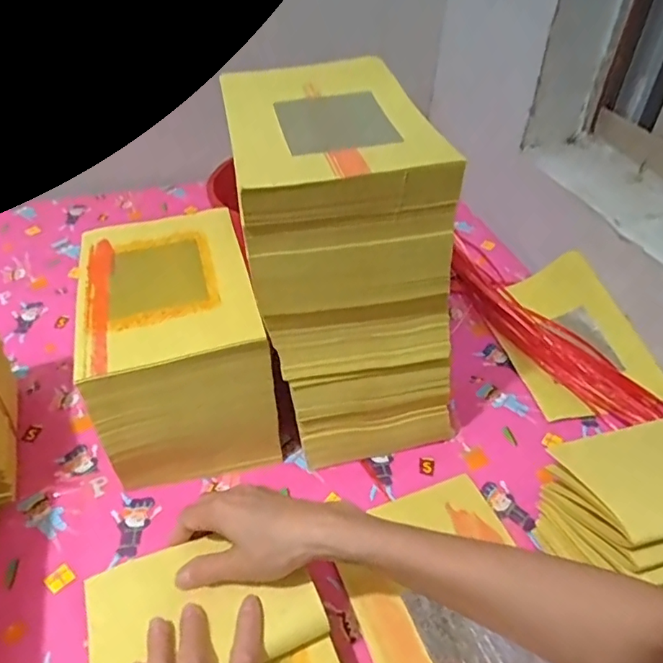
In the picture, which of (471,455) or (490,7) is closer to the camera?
(471,455)

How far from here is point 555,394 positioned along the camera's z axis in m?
0.643

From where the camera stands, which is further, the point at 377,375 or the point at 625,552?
the point at 377,375

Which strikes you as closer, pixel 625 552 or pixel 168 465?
pixel 625 552

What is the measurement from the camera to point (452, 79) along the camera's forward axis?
1052mm

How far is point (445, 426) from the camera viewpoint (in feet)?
1.893

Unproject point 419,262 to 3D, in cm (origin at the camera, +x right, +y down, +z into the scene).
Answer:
(7.1, -5.6, 44.0)

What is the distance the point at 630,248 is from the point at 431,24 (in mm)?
692

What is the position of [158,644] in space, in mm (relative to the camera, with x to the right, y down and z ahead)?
(-119, 216, 375)

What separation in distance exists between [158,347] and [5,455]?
20.8 cm

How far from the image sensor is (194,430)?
513 mm

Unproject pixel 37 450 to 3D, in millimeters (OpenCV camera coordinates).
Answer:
(-310, 125, 572)

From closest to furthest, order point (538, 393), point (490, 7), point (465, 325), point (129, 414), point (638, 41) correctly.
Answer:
point (129, 414) → point (538, 393) → point (465, 325) → point (638, 41) → point (490, 7)

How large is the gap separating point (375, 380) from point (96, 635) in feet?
0.966

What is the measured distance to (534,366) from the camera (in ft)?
2.182

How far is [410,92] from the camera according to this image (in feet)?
3.886

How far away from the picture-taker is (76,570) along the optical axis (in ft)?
1.570

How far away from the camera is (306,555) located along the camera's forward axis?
14.69 inches

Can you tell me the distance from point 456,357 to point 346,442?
0.217 meters

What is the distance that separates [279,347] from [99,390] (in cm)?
15.2

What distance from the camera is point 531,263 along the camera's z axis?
0.806m

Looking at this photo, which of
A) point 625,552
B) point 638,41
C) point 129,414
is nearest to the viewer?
point 625,552

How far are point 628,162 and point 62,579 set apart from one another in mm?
862
